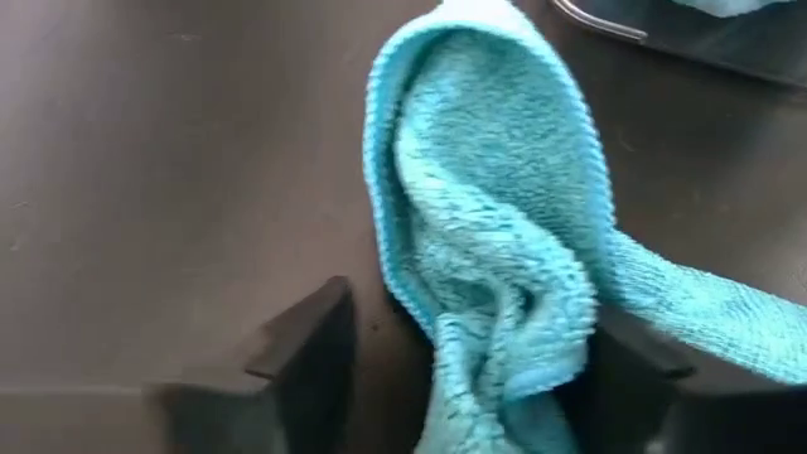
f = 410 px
Q1. Across and up/down, how far is the blue towel seen at (506, 252) from where the TCP is pointing in cm?
A1. right 0.9, up 2.4

